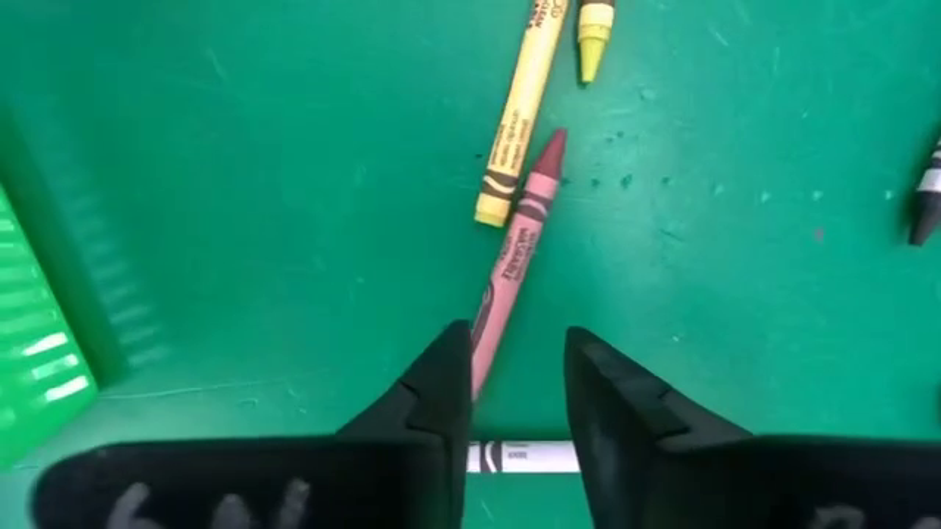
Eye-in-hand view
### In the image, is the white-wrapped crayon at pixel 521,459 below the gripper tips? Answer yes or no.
yes

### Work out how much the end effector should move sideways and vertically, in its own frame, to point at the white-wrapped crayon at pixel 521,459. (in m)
right: 0.002 m, then down: 0.044 m

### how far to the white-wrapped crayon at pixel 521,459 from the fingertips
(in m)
roughly 0.046 m

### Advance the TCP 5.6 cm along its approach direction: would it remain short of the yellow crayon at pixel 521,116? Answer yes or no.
no

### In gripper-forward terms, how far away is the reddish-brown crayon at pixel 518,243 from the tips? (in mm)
roughly 26 mm

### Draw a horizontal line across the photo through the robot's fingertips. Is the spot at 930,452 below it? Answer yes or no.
yes

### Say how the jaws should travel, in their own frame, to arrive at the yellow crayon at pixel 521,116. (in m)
right: 0.001 m, then up: 0.048 m, then forward: 0.033 m

